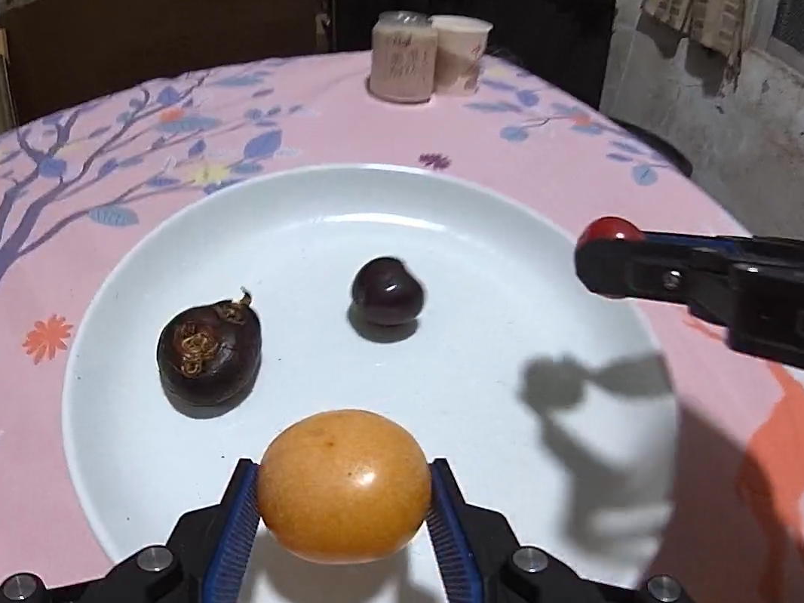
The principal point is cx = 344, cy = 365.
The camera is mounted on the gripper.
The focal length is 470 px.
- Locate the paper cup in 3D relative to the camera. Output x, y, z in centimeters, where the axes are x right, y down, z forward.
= (12.0, -32.7, 37.9)
